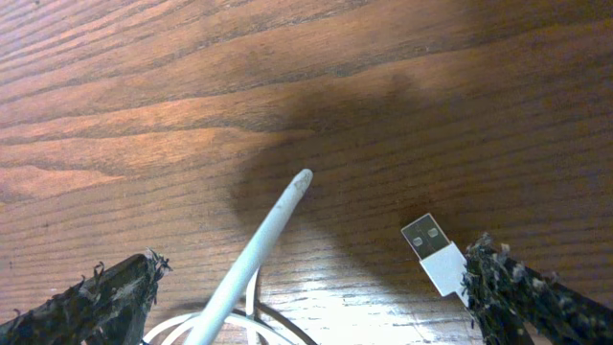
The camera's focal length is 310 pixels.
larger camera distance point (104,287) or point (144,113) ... point (144,113)
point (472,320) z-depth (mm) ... 87
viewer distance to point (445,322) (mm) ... 108
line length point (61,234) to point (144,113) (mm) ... 84
